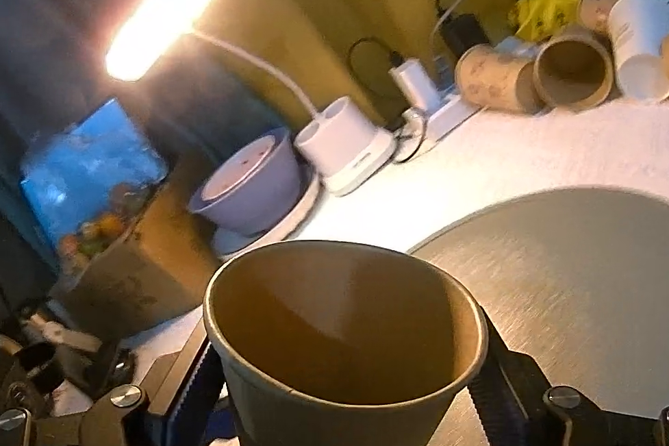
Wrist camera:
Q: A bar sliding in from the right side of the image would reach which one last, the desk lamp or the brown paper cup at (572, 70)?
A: the desk lamp
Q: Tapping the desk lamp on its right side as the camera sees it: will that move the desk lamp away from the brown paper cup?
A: yes
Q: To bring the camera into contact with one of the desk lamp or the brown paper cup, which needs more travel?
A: the desk lamp
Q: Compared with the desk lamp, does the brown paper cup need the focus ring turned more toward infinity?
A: no
